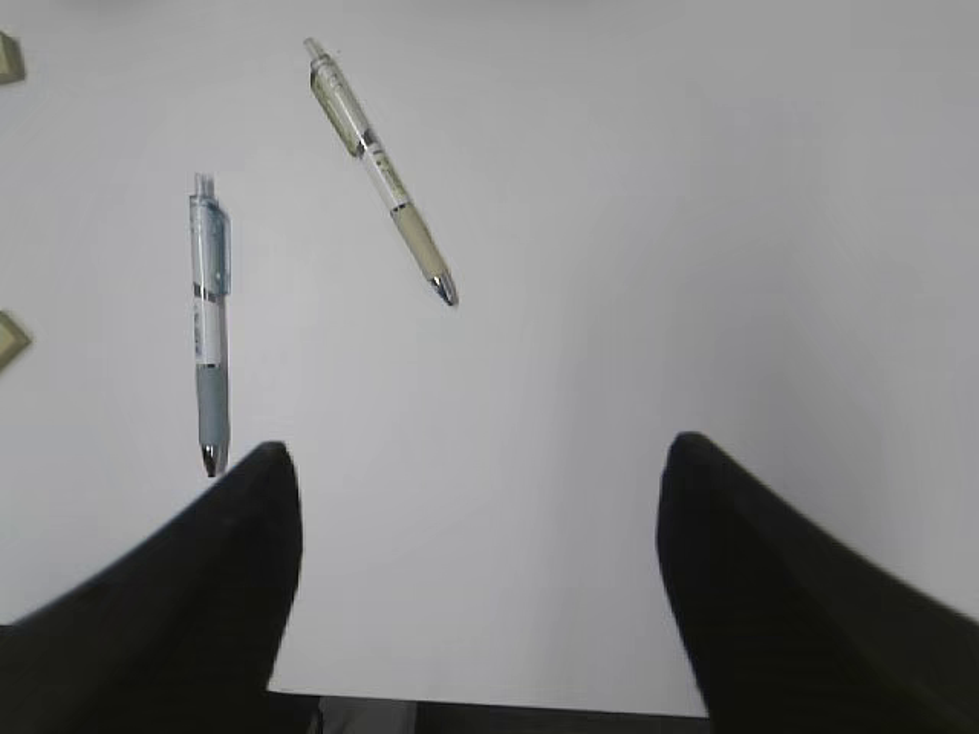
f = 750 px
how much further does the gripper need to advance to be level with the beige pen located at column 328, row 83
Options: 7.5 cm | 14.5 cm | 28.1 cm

28.1 cm

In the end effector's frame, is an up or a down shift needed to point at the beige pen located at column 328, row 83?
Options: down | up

up

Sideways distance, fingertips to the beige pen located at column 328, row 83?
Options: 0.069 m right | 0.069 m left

0.069 m left

